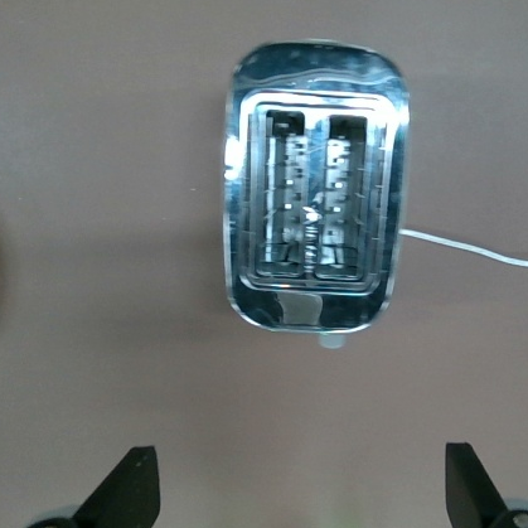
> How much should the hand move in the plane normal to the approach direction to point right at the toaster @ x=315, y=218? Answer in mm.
left 3, up 78
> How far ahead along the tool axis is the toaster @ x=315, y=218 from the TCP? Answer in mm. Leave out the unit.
269
